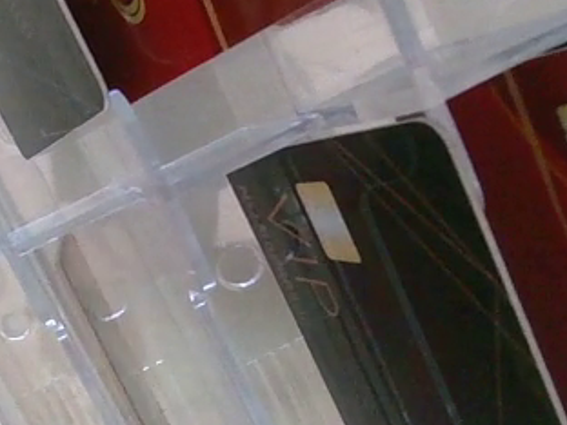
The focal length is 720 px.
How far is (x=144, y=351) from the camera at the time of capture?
0.16m

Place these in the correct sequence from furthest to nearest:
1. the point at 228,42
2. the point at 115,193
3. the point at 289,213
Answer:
the point at 115,193
the point at 289,213
the point at 228,42

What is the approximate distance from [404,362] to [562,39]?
44 millimetres

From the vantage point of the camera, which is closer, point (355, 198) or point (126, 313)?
point (355, 198)

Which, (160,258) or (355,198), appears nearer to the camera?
(355,198)

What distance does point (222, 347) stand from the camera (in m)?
0.16

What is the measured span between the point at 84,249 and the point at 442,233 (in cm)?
10.0

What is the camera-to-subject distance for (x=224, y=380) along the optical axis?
16.3cm

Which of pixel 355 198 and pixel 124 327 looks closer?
pixel 355 198

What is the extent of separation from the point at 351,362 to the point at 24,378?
84 mm

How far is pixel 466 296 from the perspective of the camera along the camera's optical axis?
7.6cm

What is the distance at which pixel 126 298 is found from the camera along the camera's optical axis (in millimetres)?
156

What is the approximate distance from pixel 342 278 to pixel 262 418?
0.263 ft

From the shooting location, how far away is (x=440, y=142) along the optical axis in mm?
67

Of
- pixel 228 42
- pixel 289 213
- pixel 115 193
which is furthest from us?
pixel 115 193

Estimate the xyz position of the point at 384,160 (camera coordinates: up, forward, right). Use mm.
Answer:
(5, 75, 10)

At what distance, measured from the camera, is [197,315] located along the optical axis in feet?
0.53

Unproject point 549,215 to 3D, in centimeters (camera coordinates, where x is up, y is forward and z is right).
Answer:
(0.0, 8.0, 2.8)

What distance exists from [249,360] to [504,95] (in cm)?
10.3

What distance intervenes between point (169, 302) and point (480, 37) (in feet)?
0.34

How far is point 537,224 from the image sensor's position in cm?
8.2

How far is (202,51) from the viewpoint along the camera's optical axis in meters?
0.08

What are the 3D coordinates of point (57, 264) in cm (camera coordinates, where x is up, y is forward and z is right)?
(-1.1, 15.3, -5.0)
